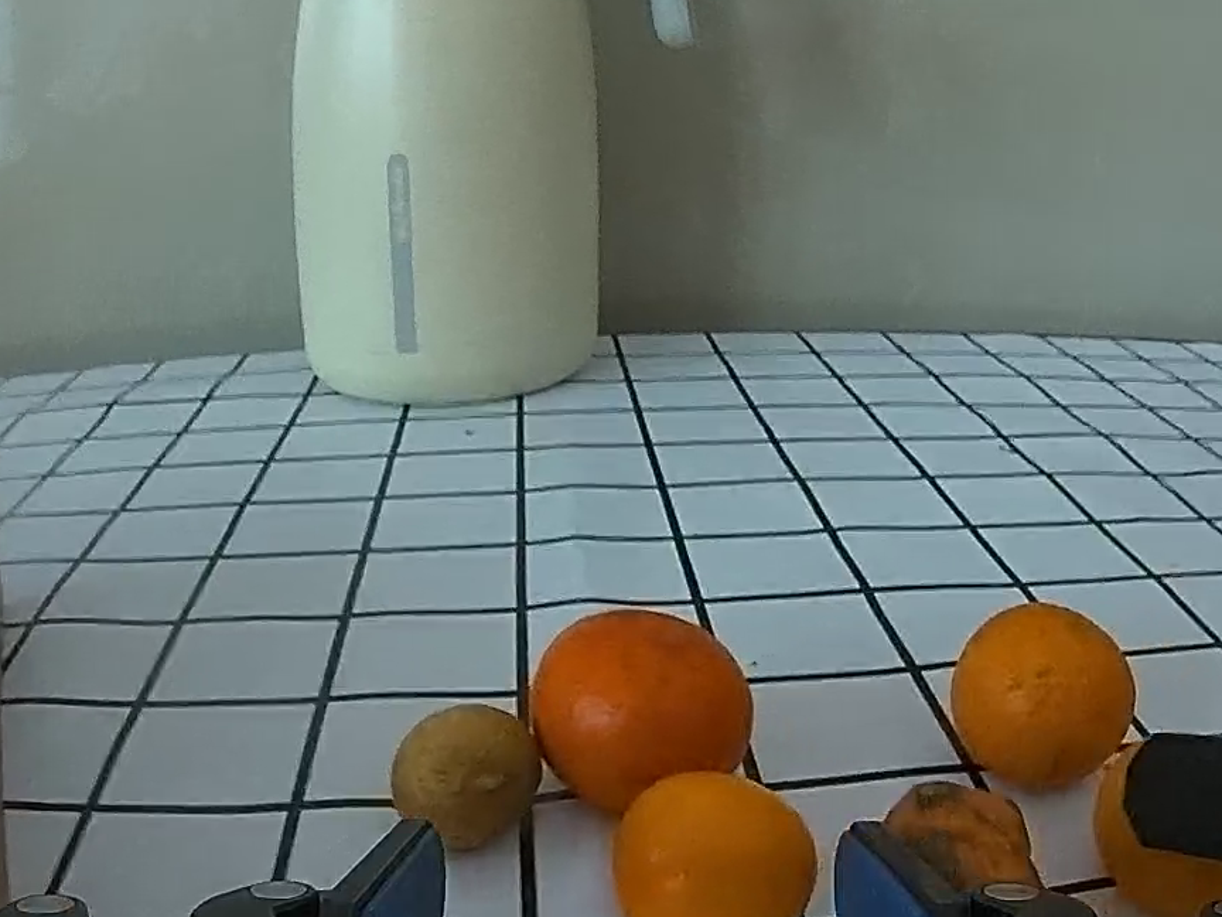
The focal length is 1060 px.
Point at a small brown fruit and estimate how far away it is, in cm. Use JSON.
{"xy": [464, 770], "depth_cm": 18.6}
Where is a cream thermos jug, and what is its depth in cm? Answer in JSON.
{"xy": [447, 163], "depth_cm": 38.2}
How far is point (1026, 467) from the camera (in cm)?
37.7
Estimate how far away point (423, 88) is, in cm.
37.0
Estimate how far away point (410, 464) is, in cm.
37.1
